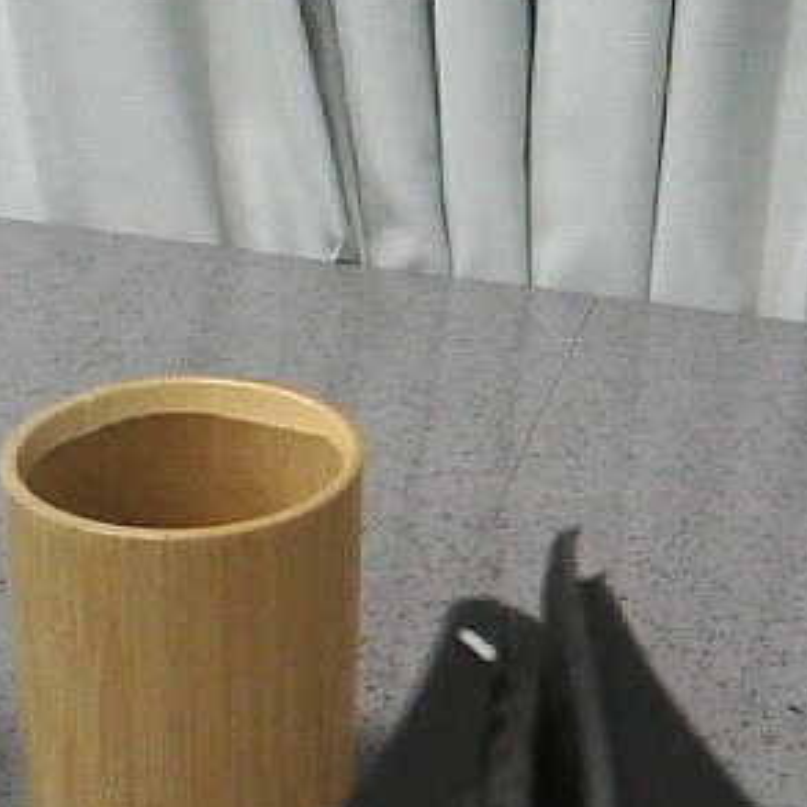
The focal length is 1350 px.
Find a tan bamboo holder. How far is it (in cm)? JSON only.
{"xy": [183, 508], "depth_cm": 36.0}
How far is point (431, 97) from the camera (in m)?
0.785
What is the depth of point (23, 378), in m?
0.650
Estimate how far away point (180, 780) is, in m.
0.302
